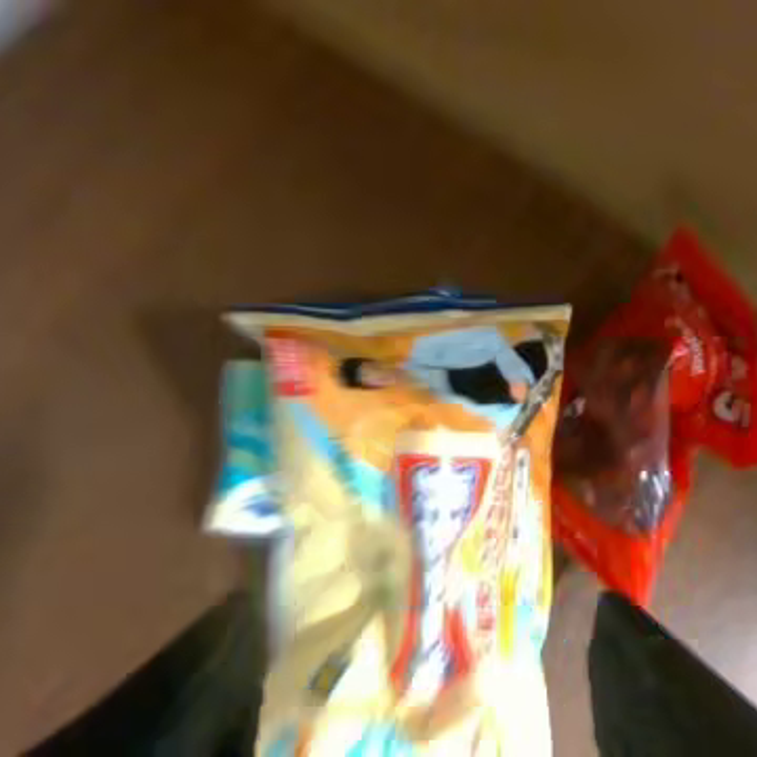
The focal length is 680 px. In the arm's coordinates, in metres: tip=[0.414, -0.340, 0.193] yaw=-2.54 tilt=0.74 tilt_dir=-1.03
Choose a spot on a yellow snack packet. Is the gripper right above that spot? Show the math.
Yellow snack packet: pixel (408, 524)
Where the gripper would land: (402, 609)
Error right in the image: about 0.001 m
Error up in the image: about 0.027 m
Image right, in the arm's axes = (cos(yaw), sin(yaw)) = (cos(-2.54), sin(-2.54)) = (-0.824, -0.566)
Image up, in the arm's axes = (-sin(yaw), cos(yaw)) = (0.566, -0.824)
Move = error right * image right + error up * image up = 0.001 * (-0.824, -0.566) + 0.027 * (0.566, -0.824) = (0.014, -0.023) m
Target = tip + move = (0.414, -0.340) + (0.014, -0.023) = (0.428, -0.363) m
Length of the move = sqrt(0.014^2 + (-0.023)^2) = 0.027 m
Lined up (within 0.02 m)? 0.027 >= 0.02, so no
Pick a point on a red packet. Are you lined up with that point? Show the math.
Red packet: pixel (661, 421)
Where the gripper would land: (402, 609)
Error right in the image: about 0.106 m
Error up in the image: about 0.073 m
Image right, in the arm's axes = (cos(yaw), sin(yaw)) = (cos(-2.54), sin(-2.54)) = (-0.824, -0.566)
Image up, in the arm's axes = (-sin(yaw), cos(yaw)) = (0.566, -0.824)
Move = error right * image right + error up * image up = 0.106 * (-0.824, -0.566) + 0.073 * (0.566, -0.824) = (-0.046, -0.120) m
Target = tip + move = (0.414, -0.340) + (-0.046, -0.120) = (0.368, -0.460) m
Length of the move = sqrt((-0.046)^2 + (-0.120)^2) = 0.129 m
Lined up (within 0.02 m)? 0.129 >= 0.02, so no
